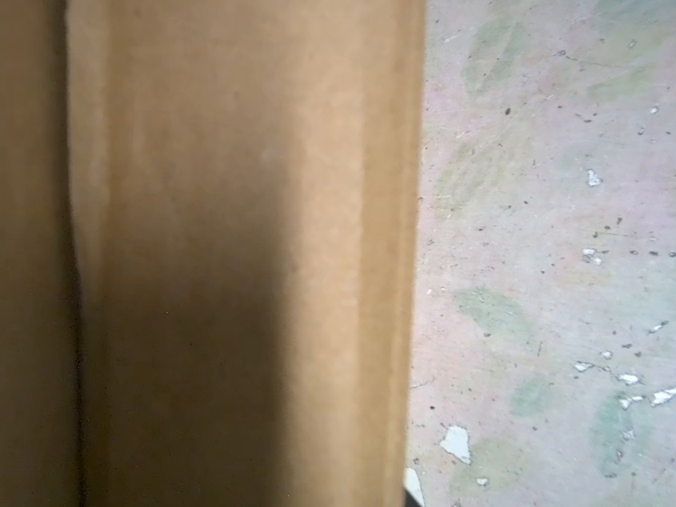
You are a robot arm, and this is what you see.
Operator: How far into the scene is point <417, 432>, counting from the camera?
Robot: Approx. 8.4 inches.
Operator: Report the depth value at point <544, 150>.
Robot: Approx. 8.1 inches.
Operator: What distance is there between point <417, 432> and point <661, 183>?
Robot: Approx. 5.8 inches.
